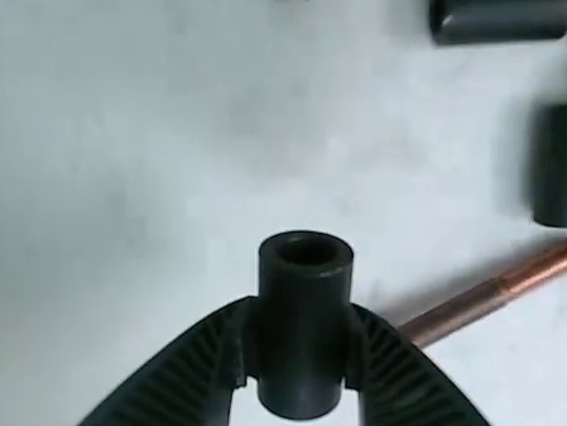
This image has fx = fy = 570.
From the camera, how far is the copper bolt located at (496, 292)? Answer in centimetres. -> 16.5
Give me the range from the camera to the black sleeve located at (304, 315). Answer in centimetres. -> 11.8
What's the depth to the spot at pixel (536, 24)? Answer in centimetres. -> 14.2
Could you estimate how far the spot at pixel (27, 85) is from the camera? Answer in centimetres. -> 16.3
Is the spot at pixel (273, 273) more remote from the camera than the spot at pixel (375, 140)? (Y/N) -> N.
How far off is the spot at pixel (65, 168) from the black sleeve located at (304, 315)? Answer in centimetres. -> 9.0
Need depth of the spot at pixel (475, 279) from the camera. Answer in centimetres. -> 17.5
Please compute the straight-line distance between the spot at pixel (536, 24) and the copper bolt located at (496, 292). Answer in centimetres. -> 7.4
